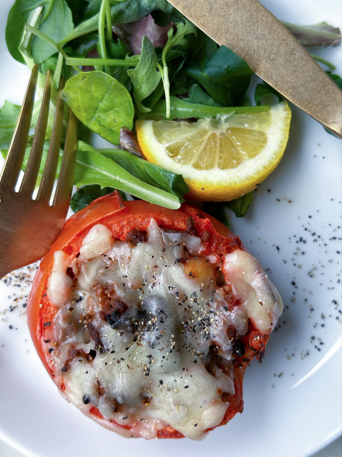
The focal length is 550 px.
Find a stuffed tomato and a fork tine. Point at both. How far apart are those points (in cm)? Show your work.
Stuffed tomato: at (150, 318), depth ~ 17.1 cm
Fork tine: at (37, 141), depth ~ 18.5 cm
Offset across the image ~ 6.9 cm
Depth offset = 18.5 - 17.1 = 1.4 cm
Total distance = sqrt(offset across the image**2 + depth offset**2) = sqrt(6.9**2 + 1.4**2) = 7.0 cm
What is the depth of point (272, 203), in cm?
21.1
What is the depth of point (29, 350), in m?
0.210
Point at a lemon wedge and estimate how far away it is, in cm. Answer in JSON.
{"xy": [218, 151], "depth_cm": 19.5}
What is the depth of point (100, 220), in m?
0.182
